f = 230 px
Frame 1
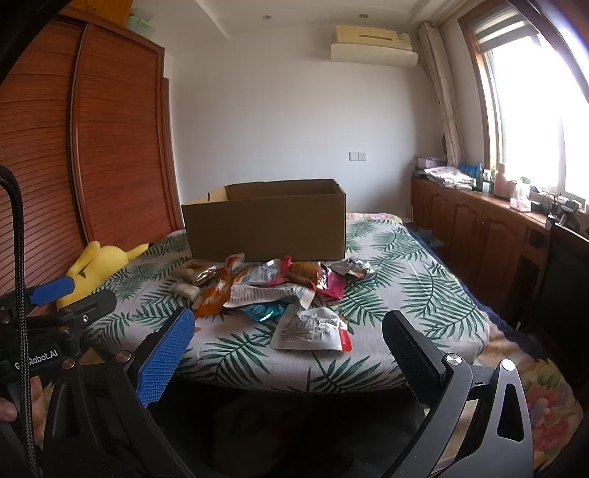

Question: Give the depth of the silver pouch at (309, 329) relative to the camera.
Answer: 0.230 meters.

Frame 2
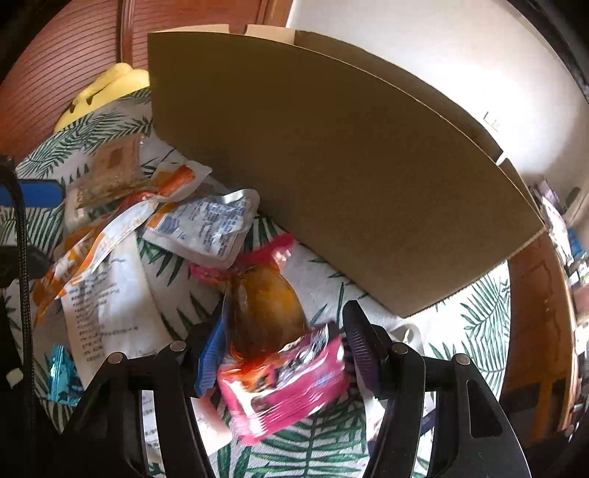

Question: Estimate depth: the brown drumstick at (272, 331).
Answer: 0.098 meters.

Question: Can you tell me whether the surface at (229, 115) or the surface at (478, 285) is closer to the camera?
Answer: The surface at (229, 115).

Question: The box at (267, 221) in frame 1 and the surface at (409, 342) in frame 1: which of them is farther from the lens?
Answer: The box at (267, 221) in frame 1.

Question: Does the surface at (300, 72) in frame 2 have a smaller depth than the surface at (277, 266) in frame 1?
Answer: Yes.

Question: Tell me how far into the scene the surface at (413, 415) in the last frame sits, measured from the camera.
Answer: 0.041 meters.

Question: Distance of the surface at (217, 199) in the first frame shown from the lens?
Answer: 0.550 meters.

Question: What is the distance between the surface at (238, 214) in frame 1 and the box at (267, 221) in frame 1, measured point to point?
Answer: 0.052 meters.

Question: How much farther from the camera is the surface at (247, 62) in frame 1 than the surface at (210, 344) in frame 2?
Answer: 1.660 meters.

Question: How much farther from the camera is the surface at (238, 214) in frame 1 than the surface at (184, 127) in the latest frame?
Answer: 0.230 meters.

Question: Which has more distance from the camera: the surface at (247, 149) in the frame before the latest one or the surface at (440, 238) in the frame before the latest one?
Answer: The surface at (247, 149) in the frame before the latest one.

